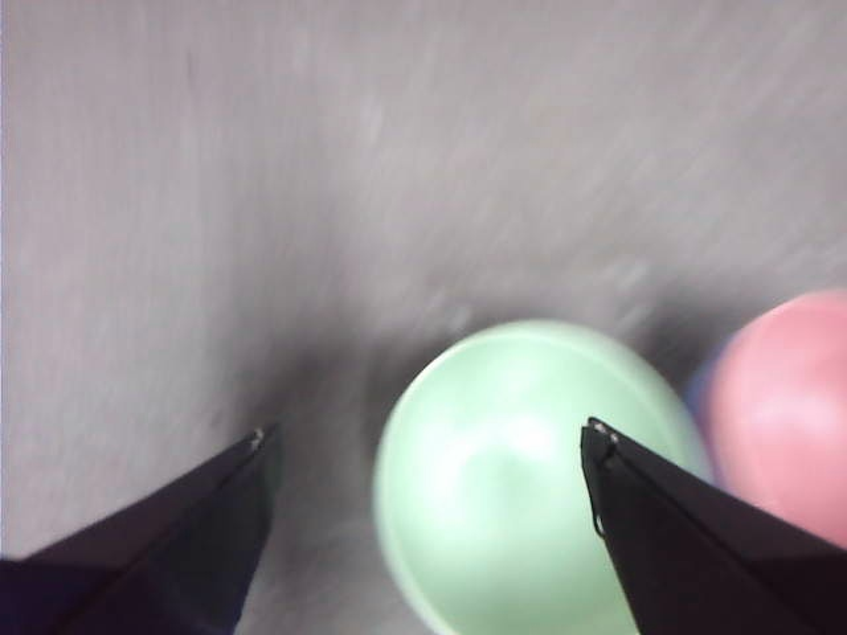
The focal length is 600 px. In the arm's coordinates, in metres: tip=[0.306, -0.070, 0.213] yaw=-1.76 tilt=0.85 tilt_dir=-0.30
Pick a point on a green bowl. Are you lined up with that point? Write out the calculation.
Green bowl: at (516, 470)
Spot straight below the gripper: (393, 533)
Error right in the image: about 0.070 m
Error up in the image: about 0.042 m
Image right, in the arm's axes = (cos(yaw), sin(yaw)) = (cos(-1.76), sin(-1.76)) = (-0.188, -0.982)
Image up, in the arm's axes = (-sin(yaw), cos(yaw)) = (0.982, -0.188)
Move = error right * image right + error up * image up = 0.070 * (-0.188, -0.982) + 0.042 * (0.982, -0.188) = (0.028, -0.077) m
Target = tip + move = (0.306, -0.070) + (0.028, -0.077) = (0.334, -0.147) m
Distance to move = sqrt(0.028^2 + (-0.077)^2) = 0.082 m
Lined up (within 0.02 m)? 0.082 >= 0.02, so no
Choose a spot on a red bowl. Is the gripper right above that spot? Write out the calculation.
Red bowl: at (782, 404)
Spot straight below the gripper: (393, 533)
Error right in the image: about 0.206 m
Error up in the image: about 0.071 m
Image right, in the arm's axes = (cos(yaw), sin(yaw)) = (cos(-1.76), sin(-1.76)) = (-0.188, -0.982)
Image up, in the arm's axes = (-sin(yaw), cos(yaw)) = (0.982, -0.188)
Move = error right * image right + error up * image up = 0.206 * (-0.188, -0.982) + 0.071 * (0.982, -0.188) = (0.031, -0.216) m
Target = tip + move = (0.306, -0.070) + (0.031, -0.216) = (0.337, -0.286) m
Distance to move = sqrt(0.031^2 + (-0.216)^2) = 0.218 m
Lined up (within 0.02 m)? 0.218 >= 0.02, so no
